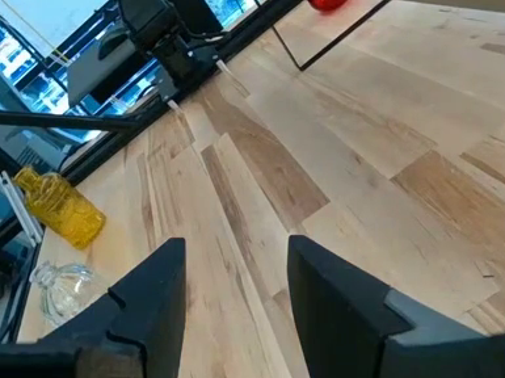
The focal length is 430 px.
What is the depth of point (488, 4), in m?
0.163
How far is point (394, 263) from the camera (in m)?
0.274
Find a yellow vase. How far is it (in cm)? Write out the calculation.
Position in the image: (59, 206)
Endpoints: (20, 170), (95, 238)
Size in pixels = √((95 − 20)² + (238 − 170)²) = 101 px
True size ≈ 13.4 cm
Distance from the camera = focal length × true size ÷ size in pixels = 430 × 13.4 ÷ 101 = 57.0 cm
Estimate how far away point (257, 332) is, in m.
0.305
